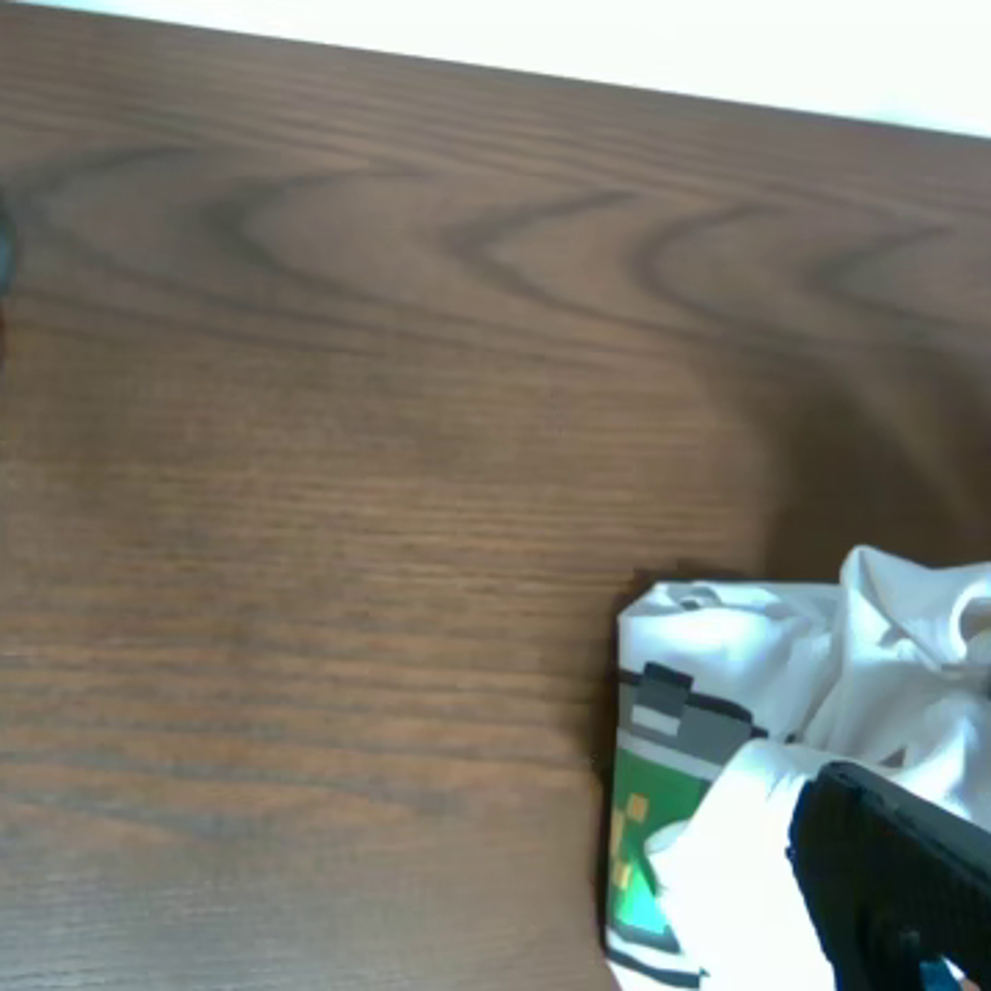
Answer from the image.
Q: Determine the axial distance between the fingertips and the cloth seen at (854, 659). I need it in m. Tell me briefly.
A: Still 0.198 meters.
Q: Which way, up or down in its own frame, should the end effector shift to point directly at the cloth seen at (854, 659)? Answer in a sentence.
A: It's down.
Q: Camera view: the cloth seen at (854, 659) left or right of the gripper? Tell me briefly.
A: Right, I think.
